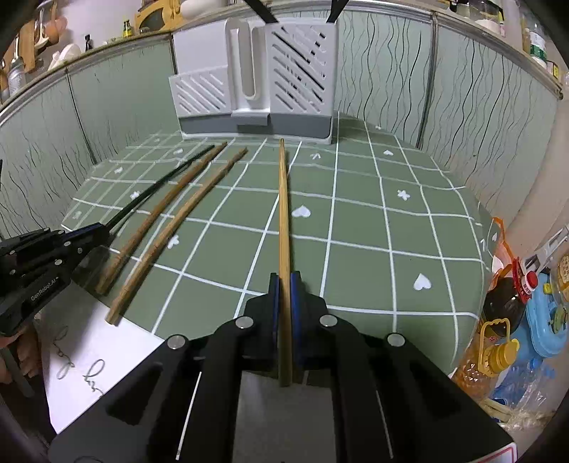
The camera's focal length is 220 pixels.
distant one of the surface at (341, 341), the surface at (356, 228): the surface at (356, 228)
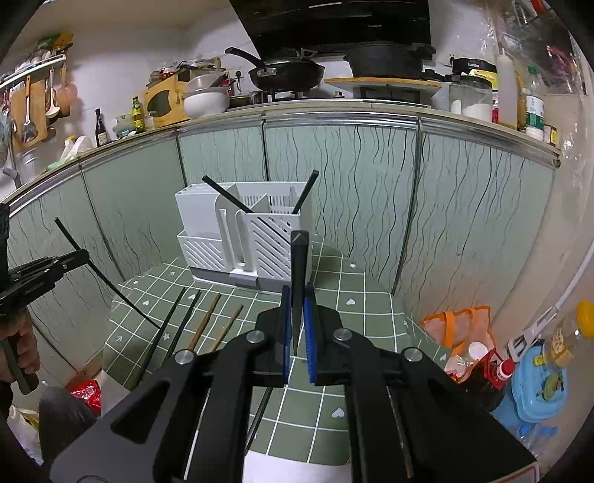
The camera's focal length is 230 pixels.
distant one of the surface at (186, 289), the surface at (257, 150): the surface at (257, 150)
